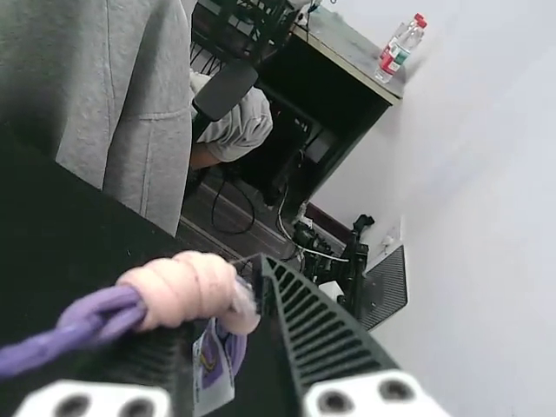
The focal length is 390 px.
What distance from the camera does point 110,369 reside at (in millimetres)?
80

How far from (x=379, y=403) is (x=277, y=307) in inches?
1.41

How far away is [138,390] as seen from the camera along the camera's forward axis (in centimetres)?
7.5

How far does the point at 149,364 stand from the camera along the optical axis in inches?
3.35

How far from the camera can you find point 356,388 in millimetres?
78

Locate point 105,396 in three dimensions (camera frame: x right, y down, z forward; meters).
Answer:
(-0.031, 0.035, 0.073)

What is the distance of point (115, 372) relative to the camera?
80 millimetres

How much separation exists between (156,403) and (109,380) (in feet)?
0.041

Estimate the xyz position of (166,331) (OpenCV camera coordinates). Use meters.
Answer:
(-0.025, 0.030, 0.093)

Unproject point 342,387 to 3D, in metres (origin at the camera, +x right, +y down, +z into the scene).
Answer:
(0.014, 0.036, 0.079)

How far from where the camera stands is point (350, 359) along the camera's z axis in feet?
0.290

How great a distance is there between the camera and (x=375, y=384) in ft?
0.258

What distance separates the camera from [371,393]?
0.077 metres

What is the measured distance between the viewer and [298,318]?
3.95 inches
